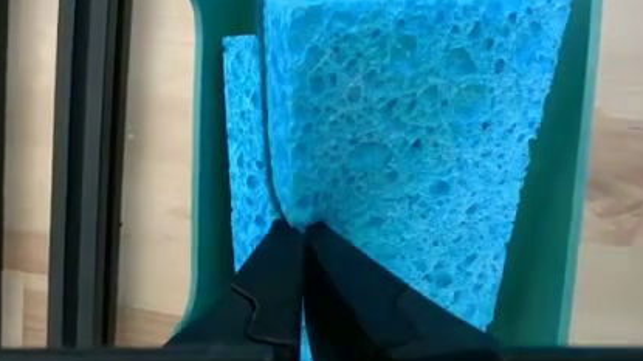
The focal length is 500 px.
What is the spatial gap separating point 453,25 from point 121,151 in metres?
0.14

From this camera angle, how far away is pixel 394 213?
11.3 centimetres

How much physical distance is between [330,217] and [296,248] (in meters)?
0.02

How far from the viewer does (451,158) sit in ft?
0.37

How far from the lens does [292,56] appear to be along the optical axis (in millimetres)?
93

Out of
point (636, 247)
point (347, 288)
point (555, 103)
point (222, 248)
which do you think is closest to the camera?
point (347, 288)

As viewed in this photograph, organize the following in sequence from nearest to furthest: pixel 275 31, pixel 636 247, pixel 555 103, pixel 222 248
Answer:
pixel 275 31
pixel 555 103
pixel 222 248
pixel 636 247

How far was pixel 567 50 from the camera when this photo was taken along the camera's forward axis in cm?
13.0

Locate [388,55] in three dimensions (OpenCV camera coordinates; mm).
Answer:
(13, -24, 99)

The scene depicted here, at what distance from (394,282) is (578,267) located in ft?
0.46

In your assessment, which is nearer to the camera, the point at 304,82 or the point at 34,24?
the point at 304,82

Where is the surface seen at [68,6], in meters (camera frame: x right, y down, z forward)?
(-0.092, -0.063, 0.171)

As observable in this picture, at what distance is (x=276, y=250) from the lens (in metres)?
0.09

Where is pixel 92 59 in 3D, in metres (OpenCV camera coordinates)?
(-0.084, -0.044, 0.173)

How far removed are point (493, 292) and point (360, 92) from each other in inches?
2.59

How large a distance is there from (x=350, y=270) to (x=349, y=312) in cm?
1.2

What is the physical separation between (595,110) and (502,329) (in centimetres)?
8.7

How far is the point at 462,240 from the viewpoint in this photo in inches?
4.82

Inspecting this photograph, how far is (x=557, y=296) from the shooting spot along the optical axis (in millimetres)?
135

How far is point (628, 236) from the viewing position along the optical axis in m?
0.19

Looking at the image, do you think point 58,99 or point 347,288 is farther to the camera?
point 58,99

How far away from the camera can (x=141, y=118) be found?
194 mm

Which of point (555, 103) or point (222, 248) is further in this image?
point (222, 248)
